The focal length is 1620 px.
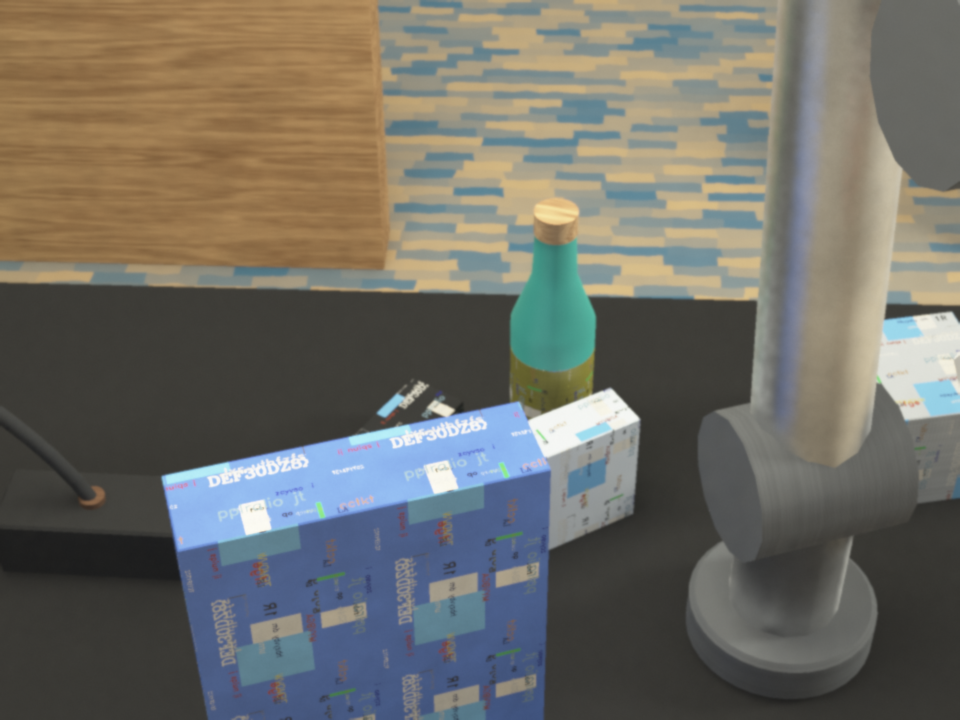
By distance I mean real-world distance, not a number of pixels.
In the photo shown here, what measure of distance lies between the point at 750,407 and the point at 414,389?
33.6 centimetres

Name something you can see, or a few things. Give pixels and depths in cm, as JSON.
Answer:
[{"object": "bottle", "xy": [552, 319], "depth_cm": 111.6}]

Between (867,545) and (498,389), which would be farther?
(498,389)

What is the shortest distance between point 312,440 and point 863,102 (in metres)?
0.57

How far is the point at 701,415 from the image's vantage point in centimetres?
127.1

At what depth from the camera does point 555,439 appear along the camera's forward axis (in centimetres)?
111.3

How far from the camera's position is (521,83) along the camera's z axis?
2882mm

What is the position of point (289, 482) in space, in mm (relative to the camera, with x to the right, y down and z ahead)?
(-94, 60, 799)

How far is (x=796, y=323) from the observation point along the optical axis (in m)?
0.91

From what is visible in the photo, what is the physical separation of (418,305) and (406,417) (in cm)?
18.4

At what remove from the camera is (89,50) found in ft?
7.36

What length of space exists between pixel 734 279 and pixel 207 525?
5.790ft

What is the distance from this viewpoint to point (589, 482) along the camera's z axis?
1142 mm

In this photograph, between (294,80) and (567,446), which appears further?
(294,80)

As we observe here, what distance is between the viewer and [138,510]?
3.709 feet

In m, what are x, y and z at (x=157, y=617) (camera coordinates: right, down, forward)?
(-0.223, 0.178, 1.120)

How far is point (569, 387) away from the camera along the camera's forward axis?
1.15 m

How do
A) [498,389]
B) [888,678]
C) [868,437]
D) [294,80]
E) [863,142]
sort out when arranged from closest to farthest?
[863,142] < [868,437] < [888,678] < [498,389] < [294,80]
